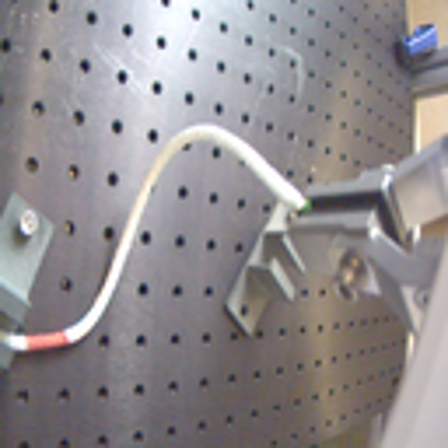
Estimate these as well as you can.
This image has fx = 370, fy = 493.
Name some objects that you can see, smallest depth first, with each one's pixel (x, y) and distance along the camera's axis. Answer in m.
- gray metal bracket: [26, 236]; 0.183 m
- gray metal bracket: [264, 278]; 0.267 m
- blue plastic part: [421, 40]; 0.409 m

